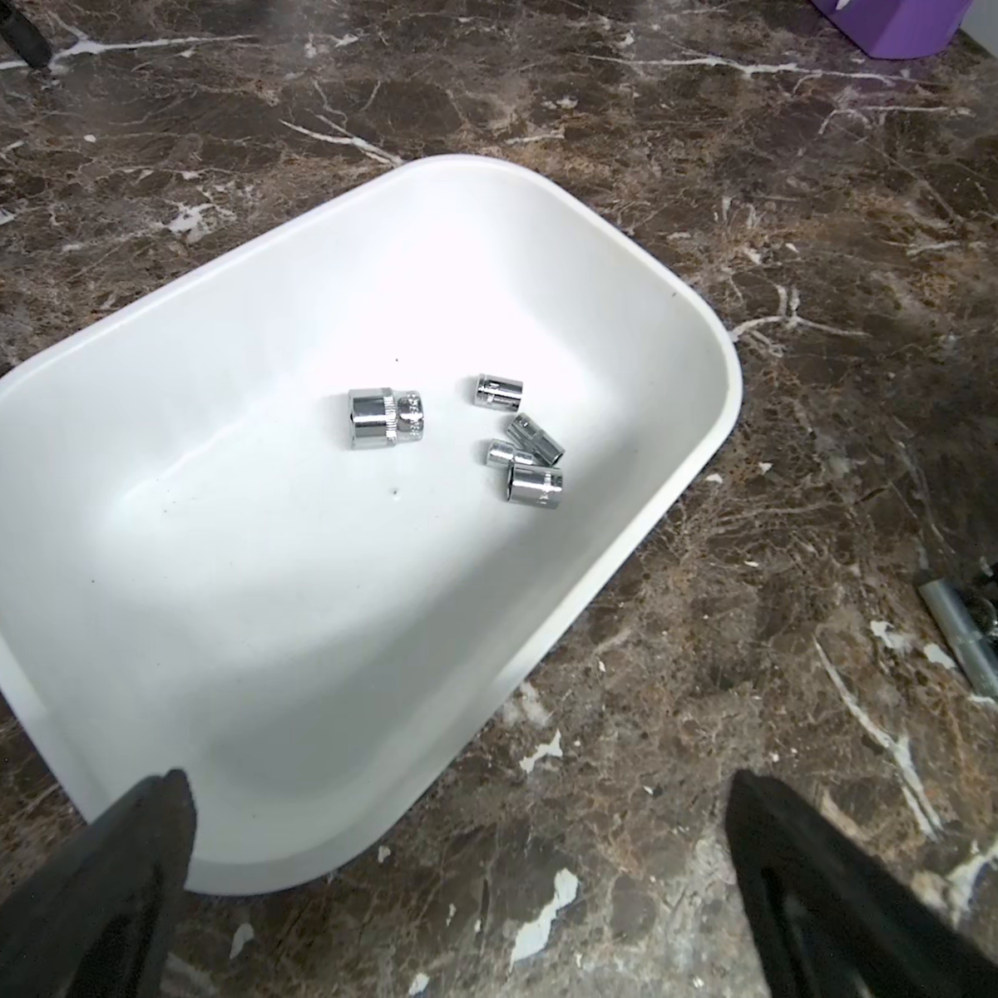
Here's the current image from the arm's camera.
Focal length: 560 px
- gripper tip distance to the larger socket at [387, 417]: 16 centimetres
